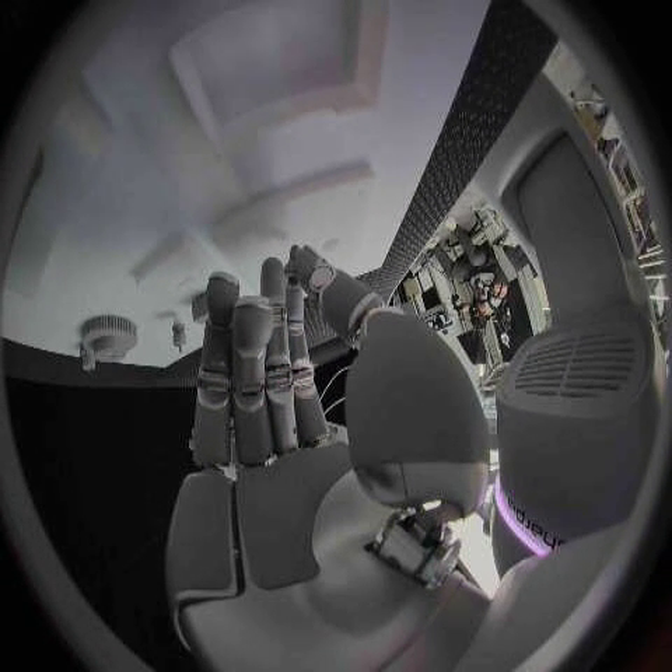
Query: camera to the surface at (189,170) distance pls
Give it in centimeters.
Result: 6.2 centimeters
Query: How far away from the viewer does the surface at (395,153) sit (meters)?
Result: 0.099 meters
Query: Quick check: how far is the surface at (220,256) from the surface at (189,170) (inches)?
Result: 2.6 inches
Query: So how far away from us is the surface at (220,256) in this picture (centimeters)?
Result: 12.4 centimeters
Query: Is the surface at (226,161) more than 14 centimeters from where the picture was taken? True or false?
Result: False
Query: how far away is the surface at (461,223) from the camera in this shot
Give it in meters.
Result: 1.842 meters
